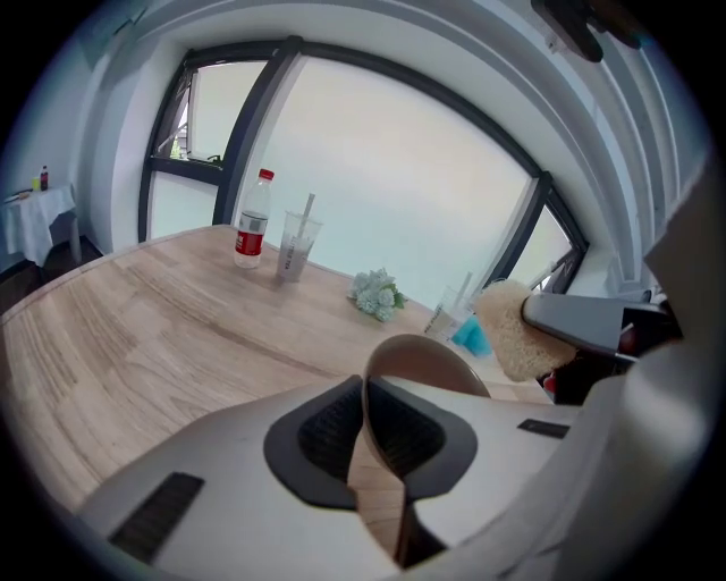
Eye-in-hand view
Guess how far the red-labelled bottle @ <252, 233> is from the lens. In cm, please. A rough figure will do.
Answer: ~32 centimeters.
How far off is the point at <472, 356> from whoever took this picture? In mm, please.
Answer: ~443 millimeters.
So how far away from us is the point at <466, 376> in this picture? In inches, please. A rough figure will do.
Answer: ~5 inches.
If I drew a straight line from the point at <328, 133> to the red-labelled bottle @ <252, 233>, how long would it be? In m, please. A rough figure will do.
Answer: ~0.72 meters.
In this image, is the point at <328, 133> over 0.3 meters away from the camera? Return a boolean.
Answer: True
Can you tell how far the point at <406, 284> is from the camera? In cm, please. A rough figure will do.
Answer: ~100 centimeters.
